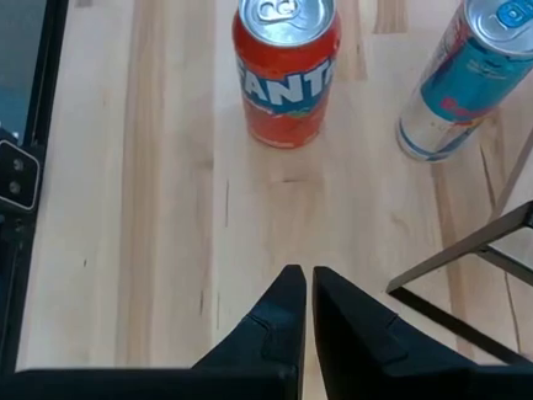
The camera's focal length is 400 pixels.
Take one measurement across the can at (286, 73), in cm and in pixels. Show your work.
Real size ~ 5.8 cm
Edge pixels: (239, 73), (332, 73)
Apparent size = 332 - 239 = 93 px
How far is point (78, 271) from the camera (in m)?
0.306
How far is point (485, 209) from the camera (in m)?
0.317
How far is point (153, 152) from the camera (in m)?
0.333
